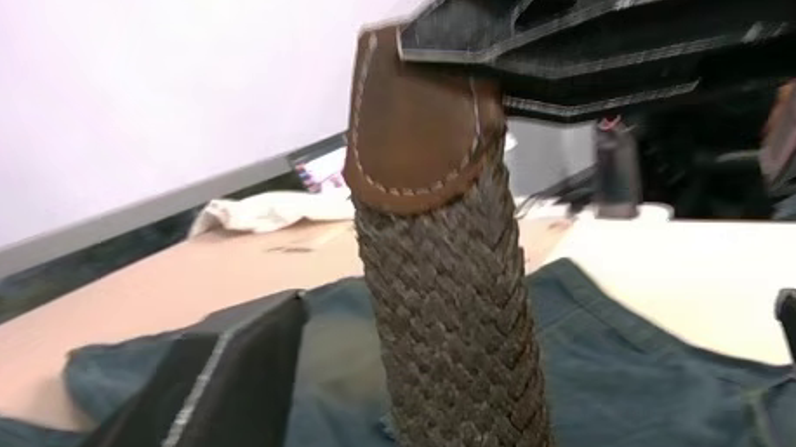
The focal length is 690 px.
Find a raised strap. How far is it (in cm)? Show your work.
Pixel: (456, 444)
Edges: (385, 368), (538, 343)
Apparent span = sqrt((538 - 385)^2 + (368 - 343)^2) = 155 px
Actual span: about 2.7 cm
Distance from the camera = focal length * actual span / apparent span = 690 * 2.7 / 155 = 12.0 cm
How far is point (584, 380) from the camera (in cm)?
36.4
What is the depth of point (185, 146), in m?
0.861
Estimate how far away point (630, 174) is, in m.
1.052
